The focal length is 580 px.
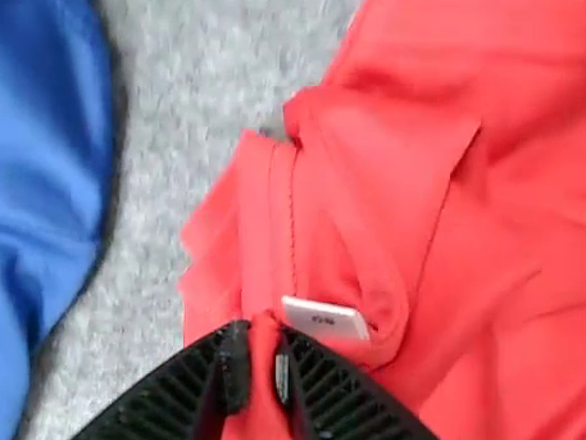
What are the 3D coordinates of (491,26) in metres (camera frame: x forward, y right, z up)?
(0.144, 0.048, 0.046)

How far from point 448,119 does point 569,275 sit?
0.058 metres

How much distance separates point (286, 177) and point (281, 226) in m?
0.012

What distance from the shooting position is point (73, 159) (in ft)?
0.540

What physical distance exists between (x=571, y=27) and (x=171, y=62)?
0.349 ft

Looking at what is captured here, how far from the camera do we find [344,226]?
0.468 ft

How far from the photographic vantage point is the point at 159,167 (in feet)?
0.588

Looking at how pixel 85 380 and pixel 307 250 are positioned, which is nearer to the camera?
pixel 307 250

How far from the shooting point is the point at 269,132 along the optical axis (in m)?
0.179

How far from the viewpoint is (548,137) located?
15.2 centimetres

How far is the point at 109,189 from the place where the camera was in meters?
0.178

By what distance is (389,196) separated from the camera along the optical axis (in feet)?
0.466

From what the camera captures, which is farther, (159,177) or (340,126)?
(159,177)

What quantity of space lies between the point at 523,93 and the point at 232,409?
102 millimetres

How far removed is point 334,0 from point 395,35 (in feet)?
0.122

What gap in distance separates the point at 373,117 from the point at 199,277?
65 mm

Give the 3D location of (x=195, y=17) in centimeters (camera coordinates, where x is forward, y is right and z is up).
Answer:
(17.2, -2.8, 5.9)

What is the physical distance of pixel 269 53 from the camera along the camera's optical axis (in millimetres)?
175

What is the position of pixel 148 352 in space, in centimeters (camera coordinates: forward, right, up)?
(19.1, -4.8, -4.4)

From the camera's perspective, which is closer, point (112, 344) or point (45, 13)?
point (45, 13)

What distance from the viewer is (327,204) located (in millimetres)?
143
